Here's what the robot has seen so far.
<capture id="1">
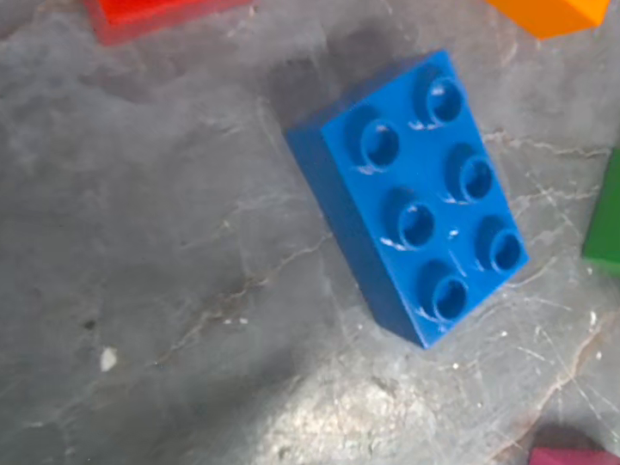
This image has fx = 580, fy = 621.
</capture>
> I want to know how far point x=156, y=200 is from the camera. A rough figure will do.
11 cm
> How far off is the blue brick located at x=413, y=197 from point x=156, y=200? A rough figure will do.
5 cm
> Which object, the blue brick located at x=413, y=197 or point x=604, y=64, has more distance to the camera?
point x=604, y=64
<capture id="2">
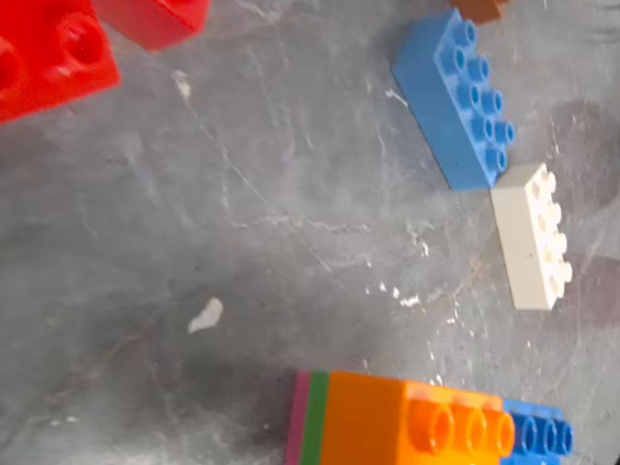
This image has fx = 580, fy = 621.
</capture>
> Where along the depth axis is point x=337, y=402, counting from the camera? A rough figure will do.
12 cm
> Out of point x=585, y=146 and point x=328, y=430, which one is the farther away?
point x=585, y=146
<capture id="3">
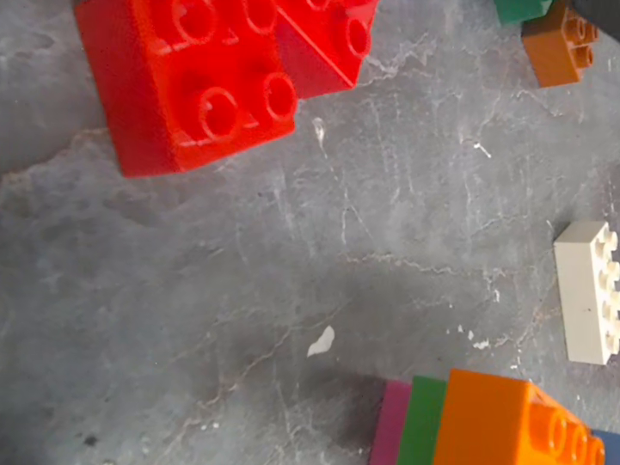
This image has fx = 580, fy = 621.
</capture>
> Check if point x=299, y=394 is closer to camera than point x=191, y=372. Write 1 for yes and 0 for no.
0
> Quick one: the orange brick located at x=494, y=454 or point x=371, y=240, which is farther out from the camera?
point x=371, y=240
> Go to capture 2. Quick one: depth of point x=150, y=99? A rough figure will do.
14 cm
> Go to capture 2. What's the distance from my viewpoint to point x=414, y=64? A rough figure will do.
21 cm
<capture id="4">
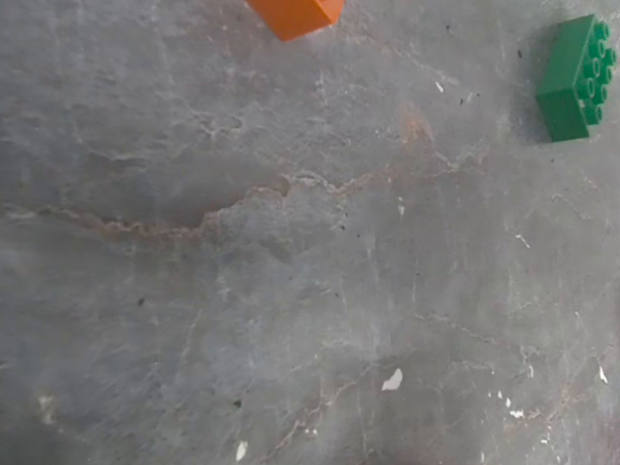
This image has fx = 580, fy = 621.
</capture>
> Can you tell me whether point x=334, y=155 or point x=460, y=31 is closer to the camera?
point x=334, y=155
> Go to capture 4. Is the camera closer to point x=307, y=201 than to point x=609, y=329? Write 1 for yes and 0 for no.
1
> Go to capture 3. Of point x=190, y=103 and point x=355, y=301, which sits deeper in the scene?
point x=355, y=301
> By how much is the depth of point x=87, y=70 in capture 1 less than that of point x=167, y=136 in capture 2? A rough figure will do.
4 cm
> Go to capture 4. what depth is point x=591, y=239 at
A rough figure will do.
34 cm
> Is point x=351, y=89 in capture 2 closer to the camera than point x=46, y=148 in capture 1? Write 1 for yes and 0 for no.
0
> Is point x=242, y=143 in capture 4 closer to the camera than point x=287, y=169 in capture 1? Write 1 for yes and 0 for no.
0
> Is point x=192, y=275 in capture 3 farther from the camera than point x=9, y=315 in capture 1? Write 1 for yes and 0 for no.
1
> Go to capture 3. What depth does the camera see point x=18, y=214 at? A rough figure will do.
10 cm
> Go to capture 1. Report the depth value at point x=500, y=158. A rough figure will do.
14 cm
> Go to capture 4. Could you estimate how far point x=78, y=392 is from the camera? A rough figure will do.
11 cm
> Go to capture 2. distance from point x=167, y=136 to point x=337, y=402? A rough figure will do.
7 cm
